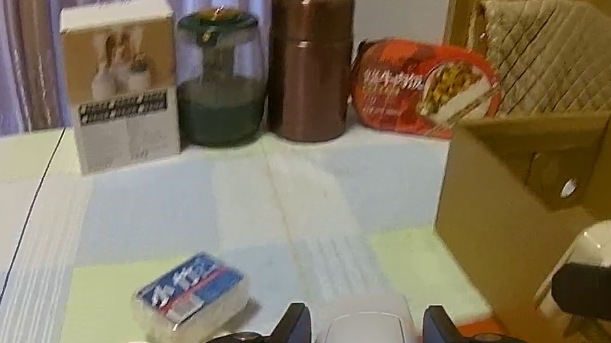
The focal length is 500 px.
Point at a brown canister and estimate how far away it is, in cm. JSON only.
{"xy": [310, 73], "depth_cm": 59.9}
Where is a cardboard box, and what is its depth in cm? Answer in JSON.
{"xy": [119, 61], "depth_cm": 47.9}
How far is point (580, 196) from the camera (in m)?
0.565
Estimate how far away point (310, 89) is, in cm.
61.0
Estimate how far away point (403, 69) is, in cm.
65.7
